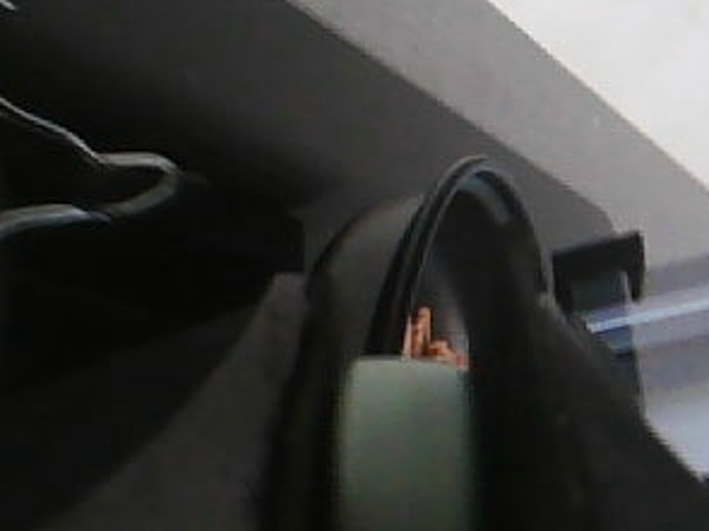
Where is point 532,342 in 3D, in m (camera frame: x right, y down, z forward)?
(0.016, 0.007, 0.110)

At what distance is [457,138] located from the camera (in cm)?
60.3

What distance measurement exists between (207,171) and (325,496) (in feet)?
1.067

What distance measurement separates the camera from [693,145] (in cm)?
92.7

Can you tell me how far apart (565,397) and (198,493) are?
32mm

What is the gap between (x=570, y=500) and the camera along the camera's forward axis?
3.36 inches

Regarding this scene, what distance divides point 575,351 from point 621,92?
748 mm

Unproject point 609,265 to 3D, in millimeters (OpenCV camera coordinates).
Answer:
(127, 0, 589)

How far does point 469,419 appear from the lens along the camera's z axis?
110mm

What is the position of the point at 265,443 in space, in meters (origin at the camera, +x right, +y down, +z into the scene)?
(-0.007, 0.013, 0.093)

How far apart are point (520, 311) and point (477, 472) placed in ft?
0.059

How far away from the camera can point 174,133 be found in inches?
16.06

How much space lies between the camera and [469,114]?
2.053 ft

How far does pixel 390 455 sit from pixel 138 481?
0.026 m

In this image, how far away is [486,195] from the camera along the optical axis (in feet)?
0.690

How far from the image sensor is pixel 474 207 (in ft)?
0.663

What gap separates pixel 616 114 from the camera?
855 millimetres

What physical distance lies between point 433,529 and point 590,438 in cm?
1.8
